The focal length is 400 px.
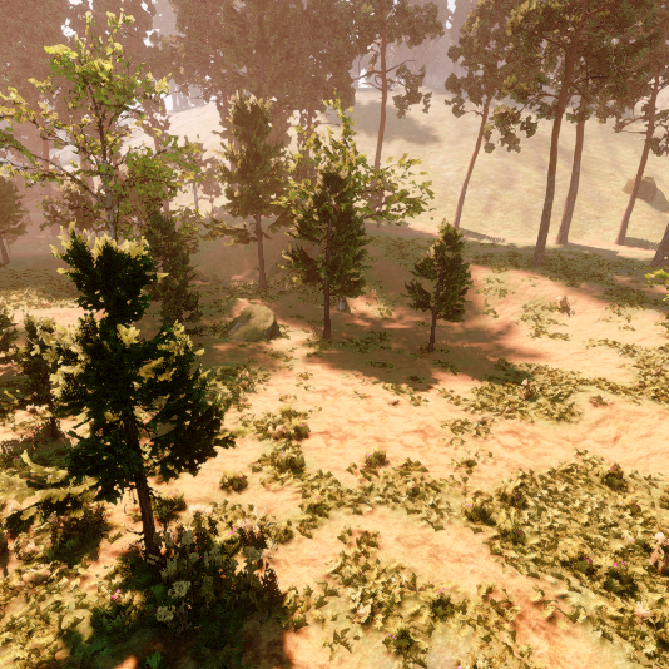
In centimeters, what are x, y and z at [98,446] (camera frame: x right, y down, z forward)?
(-325, 155, 548)

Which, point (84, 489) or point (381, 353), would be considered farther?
point (381, 353)

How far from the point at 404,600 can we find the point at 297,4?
5598 centimetres

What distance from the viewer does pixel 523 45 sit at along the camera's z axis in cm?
2859

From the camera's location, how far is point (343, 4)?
133 ft

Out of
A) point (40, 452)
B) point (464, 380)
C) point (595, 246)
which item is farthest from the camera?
point (595, 246)

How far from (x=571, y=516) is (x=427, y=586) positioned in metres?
4.20

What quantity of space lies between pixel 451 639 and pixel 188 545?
496cm

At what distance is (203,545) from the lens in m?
7.63

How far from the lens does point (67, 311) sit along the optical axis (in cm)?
2348

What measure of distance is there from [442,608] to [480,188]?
57.8m

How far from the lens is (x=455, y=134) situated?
74065 millimetres

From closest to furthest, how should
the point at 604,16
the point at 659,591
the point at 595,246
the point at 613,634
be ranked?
the point at 613,634 < the point at 659,591 < the point at 604,16 < the point at 595,246

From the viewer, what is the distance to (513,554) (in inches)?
317

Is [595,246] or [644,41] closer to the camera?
[644,41]

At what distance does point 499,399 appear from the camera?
591 inches

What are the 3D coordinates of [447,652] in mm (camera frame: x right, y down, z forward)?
(1779, 4988, 6218)

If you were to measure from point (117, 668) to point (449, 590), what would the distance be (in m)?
5.52

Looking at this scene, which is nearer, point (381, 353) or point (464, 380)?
point (464, 380)

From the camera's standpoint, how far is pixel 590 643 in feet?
21.2

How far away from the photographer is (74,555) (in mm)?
7811

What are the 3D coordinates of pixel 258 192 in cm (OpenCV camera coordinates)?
(-527, -987, 2804)

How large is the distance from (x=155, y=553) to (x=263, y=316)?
15.4m
